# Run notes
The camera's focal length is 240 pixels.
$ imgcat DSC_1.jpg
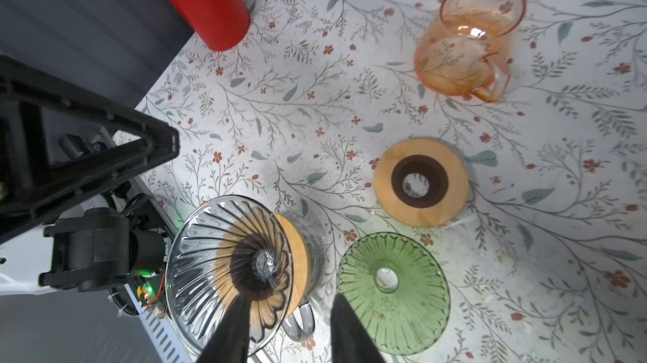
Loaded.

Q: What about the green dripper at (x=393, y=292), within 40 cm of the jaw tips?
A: Yes
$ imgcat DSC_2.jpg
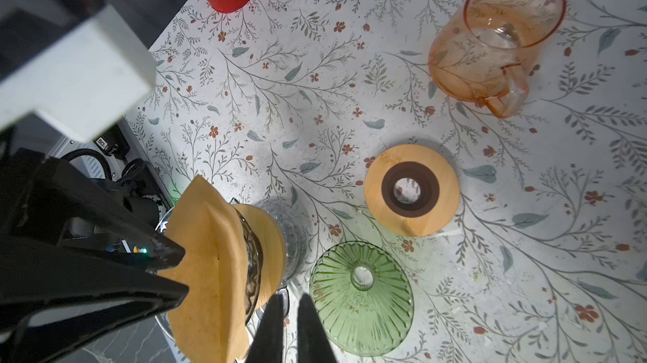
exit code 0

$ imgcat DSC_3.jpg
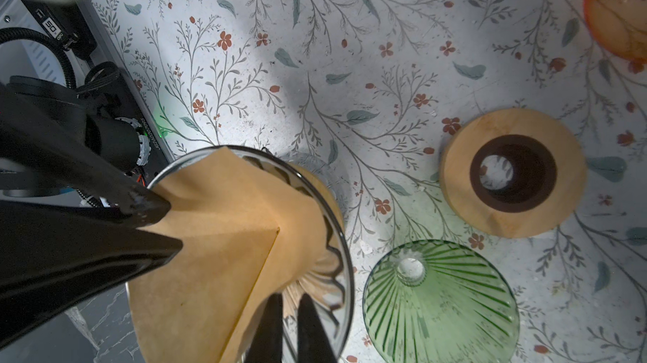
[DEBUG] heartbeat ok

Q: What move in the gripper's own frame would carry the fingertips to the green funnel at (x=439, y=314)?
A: Right 14.0 cm, down 12.6 cm and forward 8.1 cm
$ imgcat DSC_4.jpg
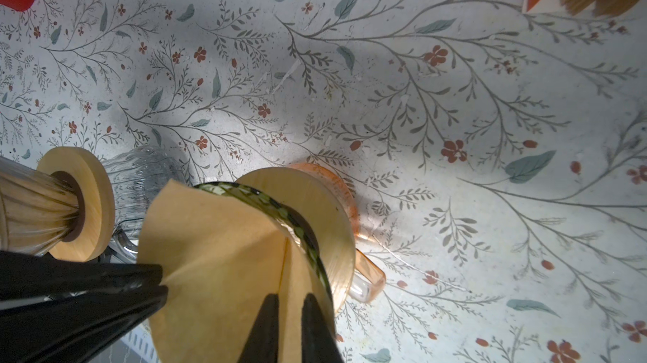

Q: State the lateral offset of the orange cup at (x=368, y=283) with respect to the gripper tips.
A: Right 5.5 cm
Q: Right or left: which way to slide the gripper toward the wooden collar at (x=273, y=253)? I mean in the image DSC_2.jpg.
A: Left
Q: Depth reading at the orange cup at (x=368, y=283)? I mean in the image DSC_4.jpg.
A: 16.7 cm
